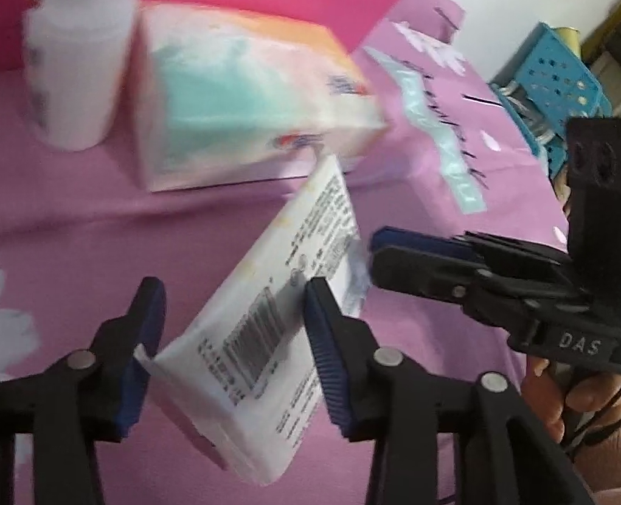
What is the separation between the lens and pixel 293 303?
0.121 m

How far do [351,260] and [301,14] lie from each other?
0.487 ft

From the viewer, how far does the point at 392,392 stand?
7.6 cm

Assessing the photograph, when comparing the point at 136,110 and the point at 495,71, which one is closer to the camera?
the point at 136,110

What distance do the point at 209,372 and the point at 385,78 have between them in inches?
11.79

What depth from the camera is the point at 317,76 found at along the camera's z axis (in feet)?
0.539

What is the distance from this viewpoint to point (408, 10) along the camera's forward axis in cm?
45.1

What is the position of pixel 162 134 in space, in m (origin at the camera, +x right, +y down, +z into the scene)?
(-0.053, -0.042, 0.123)

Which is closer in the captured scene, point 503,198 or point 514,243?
point 514,243

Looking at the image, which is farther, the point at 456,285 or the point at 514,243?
the point at 514,243

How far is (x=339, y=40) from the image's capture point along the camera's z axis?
23.5 centimetres

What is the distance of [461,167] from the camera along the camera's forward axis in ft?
1.043

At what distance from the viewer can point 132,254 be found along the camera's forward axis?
5.58 inches

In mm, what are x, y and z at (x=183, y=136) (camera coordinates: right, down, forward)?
(-45, -41, 124)

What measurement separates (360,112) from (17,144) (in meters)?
0.167

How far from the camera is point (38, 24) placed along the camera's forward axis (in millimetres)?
82

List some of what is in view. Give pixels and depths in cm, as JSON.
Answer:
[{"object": "white soft pack", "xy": [280, 299], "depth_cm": 11.4}]
